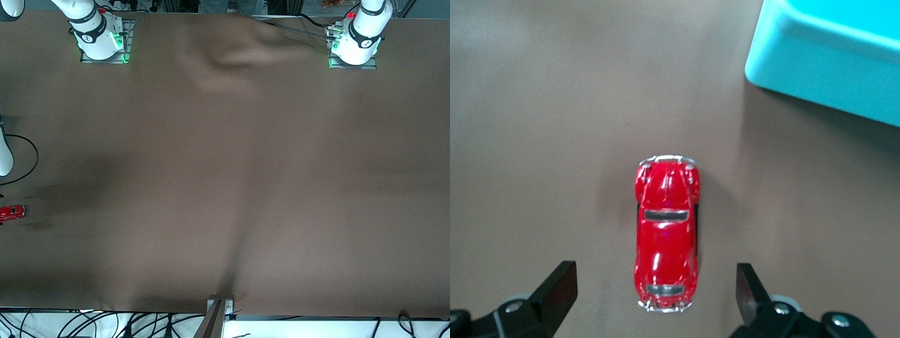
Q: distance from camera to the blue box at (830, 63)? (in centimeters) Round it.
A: 14 cm.
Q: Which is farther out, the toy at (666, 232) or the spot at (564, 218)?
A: The spot at (564, 218).
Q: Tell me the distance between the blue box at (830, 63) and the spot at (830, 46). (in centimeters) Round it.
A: 2 cm.
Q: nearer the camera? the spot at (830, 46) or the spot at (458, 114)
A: The spot at (830, 46).
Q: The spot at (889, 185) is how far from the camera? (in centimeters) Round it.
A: 21 cm.
